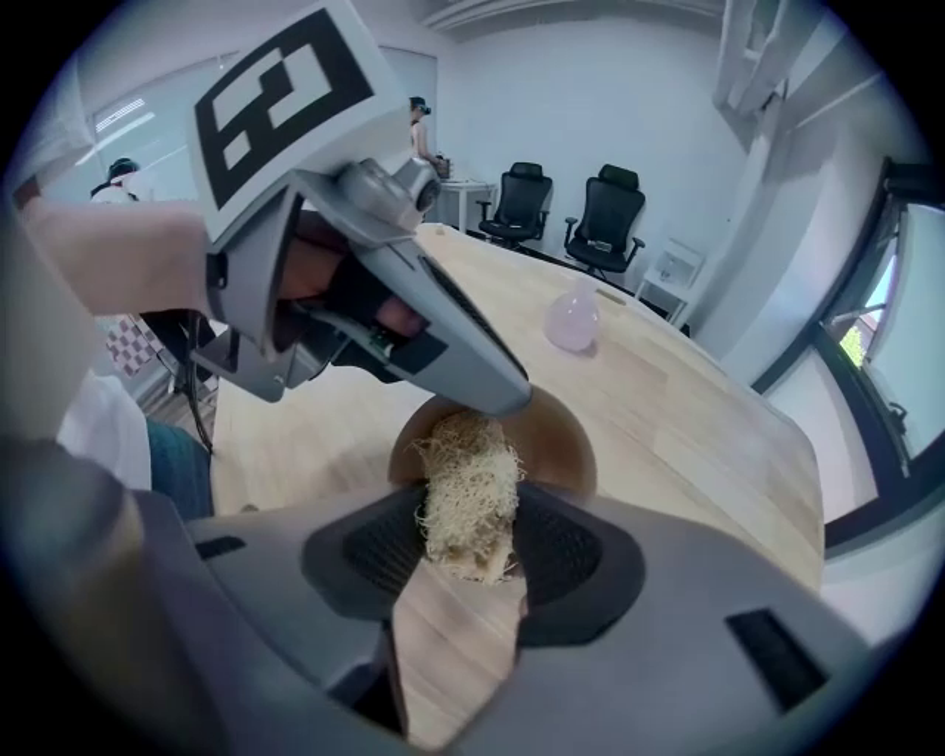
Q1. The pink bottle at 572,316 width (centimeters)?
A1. 8.2 cm.

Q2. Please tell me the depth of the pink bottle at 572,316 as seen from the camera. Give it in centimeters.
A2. 28.4 cm.

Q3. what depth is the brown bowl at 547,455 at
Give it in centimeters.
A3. 12.6 cm.

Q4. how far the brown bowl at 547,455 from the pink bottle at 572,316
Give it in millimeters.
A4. 222 mm.

